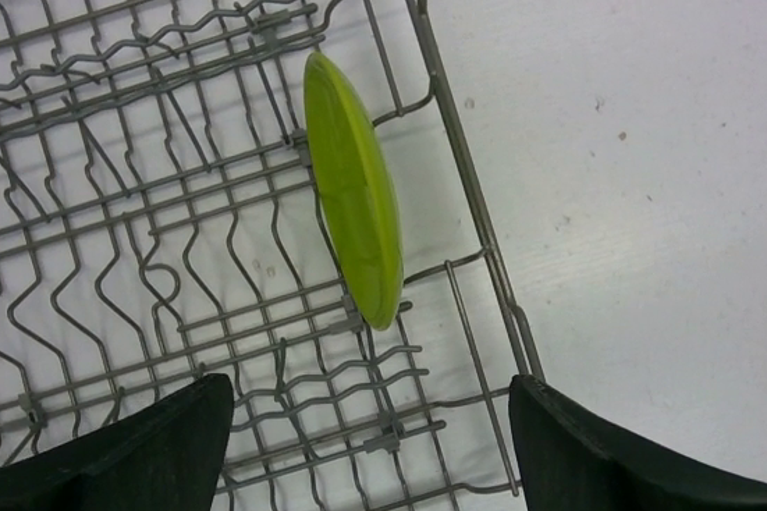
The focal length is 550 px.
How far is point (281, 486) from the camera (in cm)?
36.8
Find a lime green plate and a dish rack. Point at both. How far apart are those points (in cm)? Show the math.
Lime green plate: at (372, 213), depth ≈ 23.4 cm
Dish rack: at (137, 244), depth ≈ 36.9 cm
Offset across the image ≈ 16.5 cm
Depth offset = 36.9 - 23.4 = 13.5 cm
Distance = sqrt(offset across the image^2 + depth offset^2) = sqrt(16.5^2 + 13.5^2) = 21.3 cm
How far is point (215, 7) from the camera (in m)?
0.365
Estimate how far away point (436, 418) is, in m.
0.367
